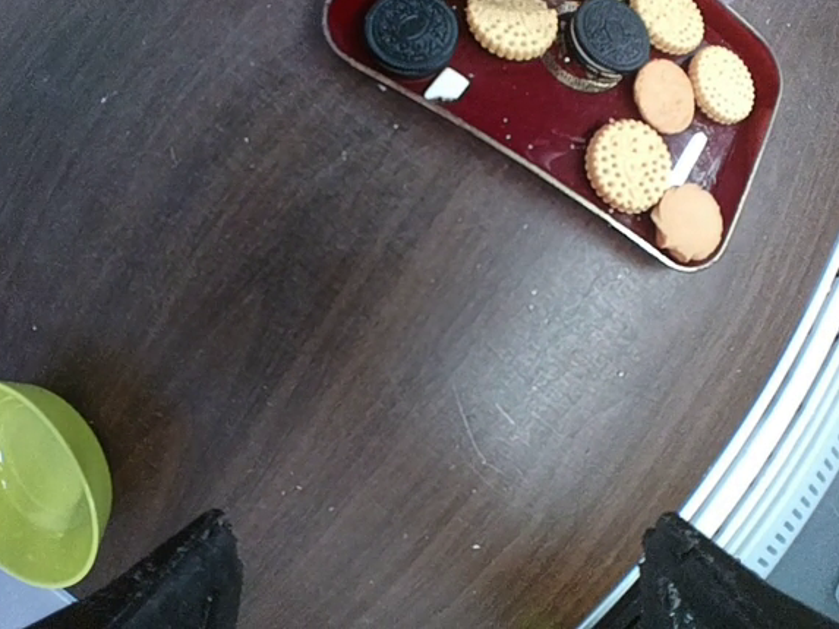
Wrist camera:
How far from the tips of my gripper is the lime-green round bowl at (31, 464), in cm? Around 25.9 centimetres
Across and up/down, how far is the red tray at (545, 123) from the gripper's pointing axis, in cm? Right by 5.2 centimetres; up by 6.8 centimetres
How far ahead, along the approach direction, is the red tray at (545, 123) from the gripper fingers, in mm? Around 187 millimetres
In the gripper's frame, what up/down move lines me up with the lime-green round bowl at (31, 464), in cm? Down by 8.5 centimetres
